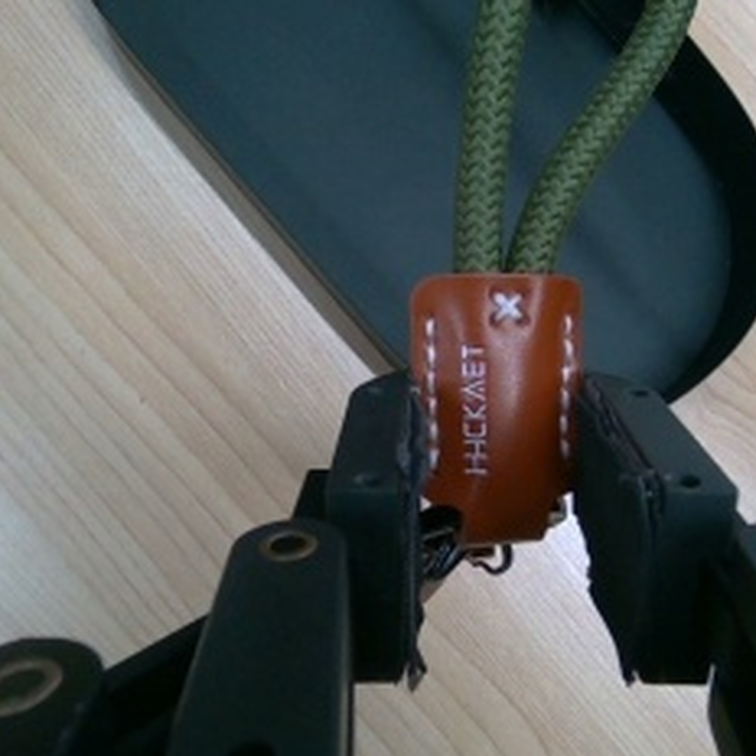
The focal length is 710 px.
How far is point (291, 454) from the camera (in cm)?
25.0
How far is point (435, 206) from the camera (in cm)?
26.4
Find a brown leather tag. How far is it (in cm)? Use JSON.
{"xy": [493, 320], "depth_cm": 9.3}
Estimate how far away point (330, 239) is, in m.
0.259
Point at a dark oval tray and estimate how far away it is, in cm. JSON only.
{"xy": [311, 86], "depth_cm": 26.4}
